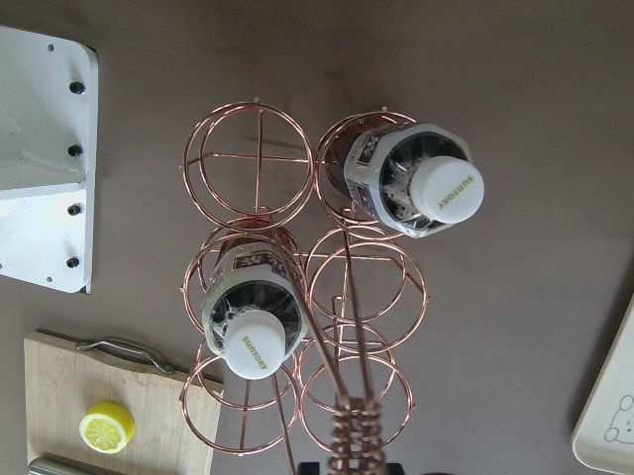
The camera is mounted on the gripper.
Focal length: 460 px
- Measure the straight-line distance from the spot at pixel (540, 265) to the spot at pixel (483, 333). In centimetres, please. A rough figure will do. Write numbers in words.
- nine centimetres
- How much distance separates the camera from the spot at pixel (96, 59) (centimetres)? A rough figure will do. Write numbers in words.
- forty-two centimetres
- What is the distance between the camera and the spot at pixel (393, 66) (centimetres)? A rough figure will do. Write numbers in words.
- thirty-nine centimetres
- Next, the distance between the spot at pixel (571, 214) and the spot at pixel (303, 43). In centimetres, please. A rough figure will do. Write numbers in words.
- twenty-eight centimetres
- Distance of the spot at pixel (571, 214) from camera < 70 centimetres?
- yes
- Please report the distance between the lens and the spot at pixel (581, 304). In centimetres, please. A rough figure will do. Write numbers in words.
- forty-three centimetres
- Tell me the distance between the camera and the spot at pixel (483, 333). In centimetres, please. A rough figure will do. Write numbers in words.
- forty-five centimetres
